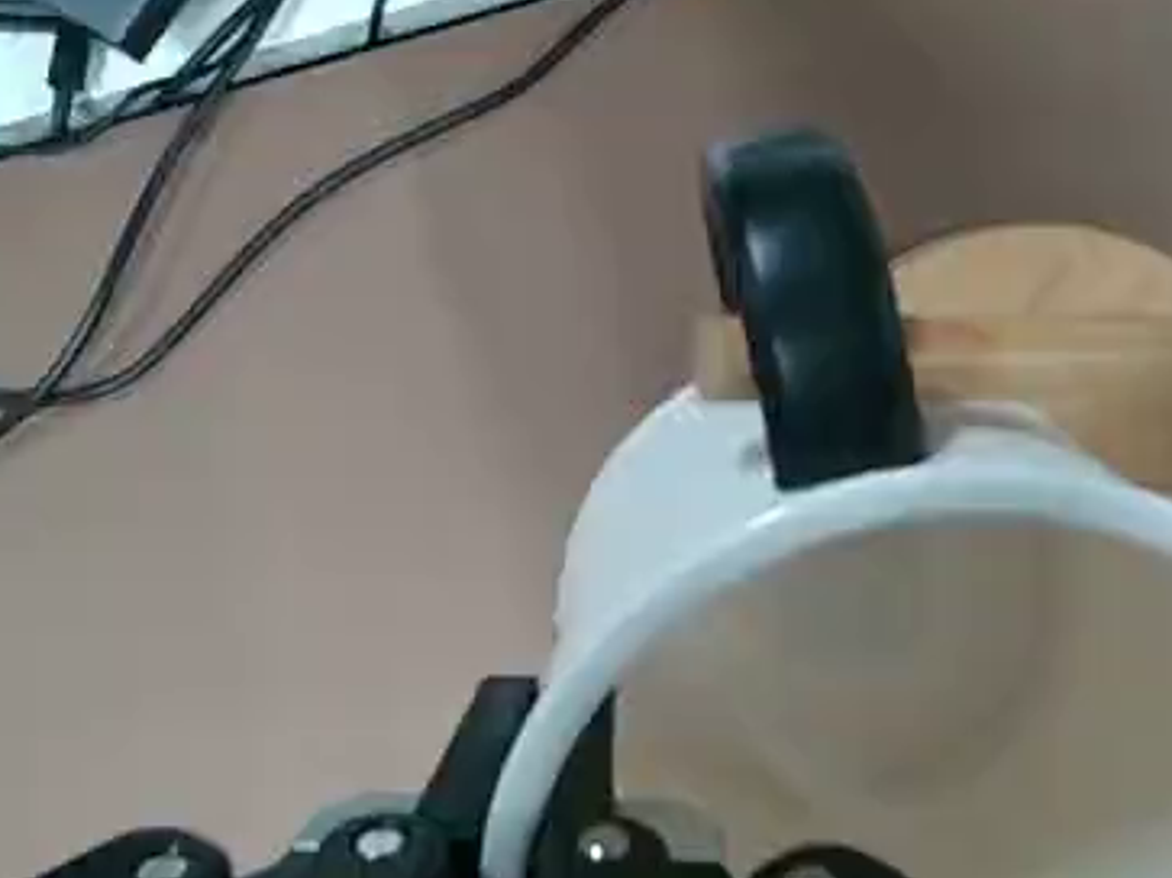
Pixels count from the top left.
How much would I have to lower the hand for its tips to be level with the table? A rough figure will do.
224 mm

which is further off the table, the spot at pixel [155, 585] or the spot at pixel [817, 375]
the spot at pixel [817, 375]

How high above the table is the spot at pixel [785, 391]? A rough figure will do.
262 mm

